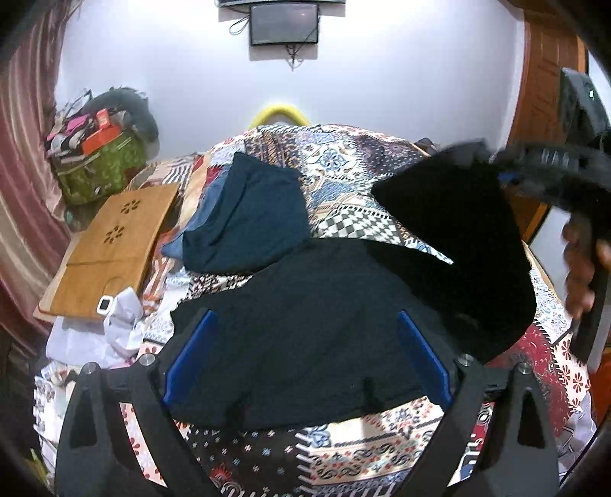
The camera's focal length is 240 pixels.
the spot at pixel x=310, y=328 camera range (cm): 23
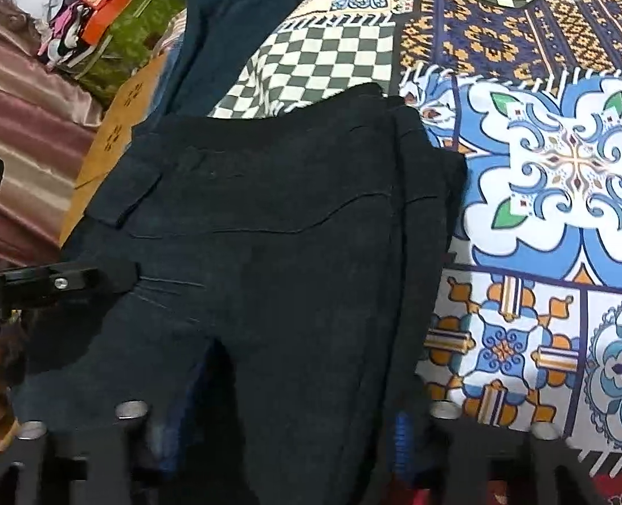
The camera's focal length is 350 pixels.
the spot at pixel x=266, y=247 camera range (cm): 15
